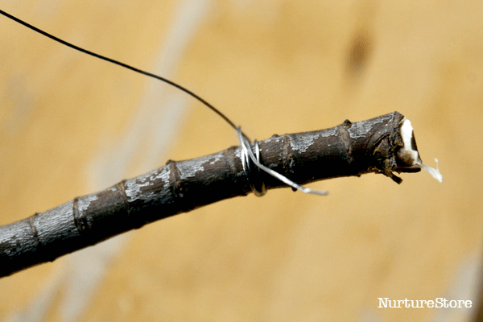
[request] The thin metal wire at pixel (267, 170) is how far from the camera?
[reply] 9.2 centimetres
